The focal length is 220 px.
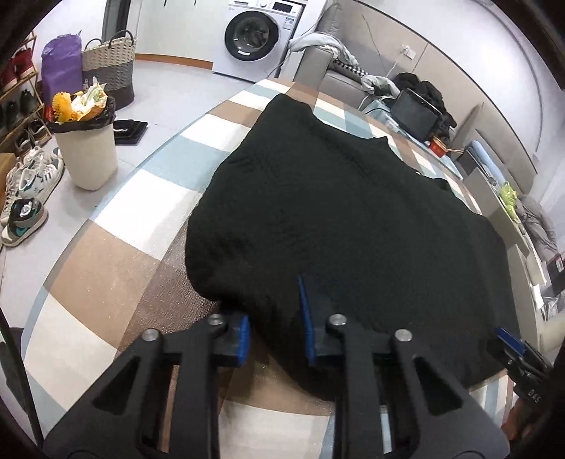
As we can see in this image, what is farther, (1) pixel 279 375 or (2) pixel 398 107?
(2) pixel 398 107

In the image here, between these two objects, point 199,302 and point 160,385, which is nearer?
point 160,385

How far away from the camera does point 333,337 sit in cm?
7.1

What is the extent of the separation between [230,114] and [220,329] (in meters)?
0.32

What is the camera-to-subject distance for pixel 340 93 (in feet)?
5.00

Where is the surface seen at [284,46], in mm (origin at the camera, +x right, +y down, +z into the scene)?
(95, -1671, 1521)

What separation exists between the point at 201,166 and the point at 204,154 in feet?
0.07

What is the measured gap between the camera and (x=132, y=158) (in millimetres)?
904

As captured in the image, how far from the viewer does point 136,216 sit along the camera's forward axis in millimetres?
164

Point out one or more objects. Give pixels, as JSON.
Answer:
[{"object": "full waste bin", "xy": [87, 148]}, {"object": "woven basket", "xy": [109, 69]}, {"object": "washing machine", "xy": [253, 37]}]

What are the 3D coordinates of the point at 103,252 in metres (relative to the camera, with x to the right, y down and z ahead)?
(-0.138, 0.022, 0.135)

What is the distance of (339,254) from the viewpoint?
0.15 m

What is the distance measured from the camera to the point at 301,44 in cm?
132.1

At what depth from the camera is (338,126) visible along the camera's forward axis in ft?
1.28

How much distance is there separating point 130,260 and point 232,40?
233.6 centimetres

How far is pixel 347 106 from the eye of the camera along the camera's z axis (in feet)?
1.70

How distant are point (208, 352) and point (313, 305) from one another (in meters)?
0.05

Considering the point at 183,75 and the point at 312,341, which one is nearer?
the point at 312,341
